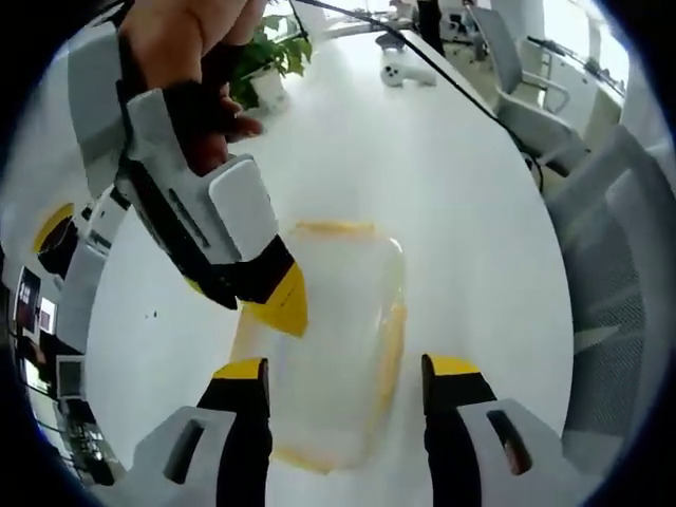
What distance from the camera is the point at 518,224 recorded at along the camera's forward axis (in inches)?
8.05

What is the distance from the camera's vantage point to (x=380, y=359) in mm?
186

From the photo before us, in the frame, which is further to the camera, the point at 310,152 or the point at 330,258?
the point at 310,152

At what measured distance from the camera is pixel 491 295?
0.601 feet

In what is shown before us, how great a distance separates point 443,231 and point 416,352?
0.129 meters

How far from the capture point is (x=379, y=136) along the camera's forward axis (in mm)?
326

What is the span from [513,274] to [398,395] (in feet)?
0.546

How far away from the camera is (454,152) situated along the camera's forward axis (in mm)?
275

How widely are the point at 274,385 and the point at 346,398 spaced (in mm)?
77

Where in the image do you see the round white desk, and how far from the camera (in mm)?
[465, 211], 230 mm

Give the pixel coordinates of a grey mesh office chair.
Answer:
(623,264)

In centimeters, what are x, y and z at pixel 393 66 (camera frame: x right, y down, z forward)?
(11.5, -43.6, 37.4)

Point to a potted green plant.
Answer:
(273, 58)

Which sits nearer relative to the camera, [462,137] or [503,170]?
[503,170]

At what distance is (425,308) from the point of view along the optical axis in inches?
7.74

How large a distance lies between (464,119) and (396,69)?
0.721 feet

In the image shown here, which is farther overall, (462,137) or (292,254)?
(462,137)

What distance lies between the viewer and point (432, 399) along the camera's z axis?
0.218 feet

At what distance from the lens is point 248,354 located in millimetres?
216

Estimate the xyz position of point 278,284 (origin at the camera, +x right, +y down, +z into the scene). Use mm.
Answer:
(-28, 13, 94)

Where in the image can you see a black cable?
[465,90]
